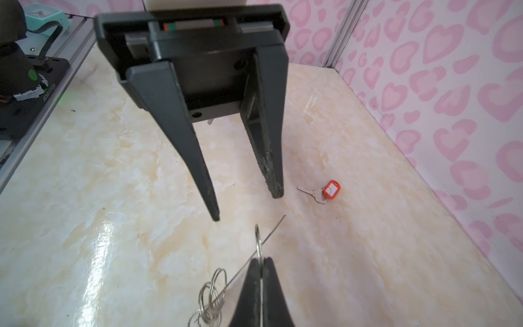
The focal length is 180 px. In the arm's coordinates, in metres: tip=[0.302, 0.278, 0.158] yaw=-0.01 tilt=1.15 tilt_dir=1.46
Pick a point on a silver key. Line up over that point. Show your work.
Silver key: at (316, 193)
Going straight down, the gripper lands at: (229, 297)
Error right in the image ≈ 0.139 m
Error up in the image ≈ 0.142 m
Image right, in the arm's axes = (cos(yaw), sin(yaw)) = (cos(-0.01), sin(-0.01)) = (1.000, -0.010)
Image up, in the arm's axes = (-sin(yaw), cos(yaw)) = (0.010, 1.000)
Move = error right × image right + error up × image up = 0.139 × (1.000, -0.010) + 0.142 × (0.010, 1.000) = (0.140, 0.141) m
New position = tip + move = (0.302, 0.278) + (0.140, 0.141) = (0.442, 0.419) m
Distance to move = √(0.140² + 0.141²) = 0.199 m
Lined up before moving (within 0.02 m)? 0.199 ≥ 0.02, so no
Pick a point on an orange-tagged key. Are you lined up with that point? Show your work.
Orange-tagged key: at (333, 187)
Going straight down, the gripper lands at: (229, 297)
Error right in the image ≈ 0.173 m
Error up in the image ≈ 0.156 m
Image right, in the arm's axes = (cos(yaw), sin(yaw)) = (cos(-0.01), sin(-0.01)) = (1.000, -0.010)
Image up, in the arm's axes = (-sin(yaw), cos(yaw)) = (0.010, 1.000)
Move = error right × image right + error up × image up = 0.173 × (1.000, -0.010) + 0.156 × (0.010, 1.000) = (0.175, 0.154) m
New position = tip + move = (0.302, 0.278) + (0.175, 0.154) = (0.477, 0.432) m
Distance to move = √(0.175² + 0.154²) = 0.233 m
Lined up (within 0.02 m)? 0.233 ≥ 0.02, so no
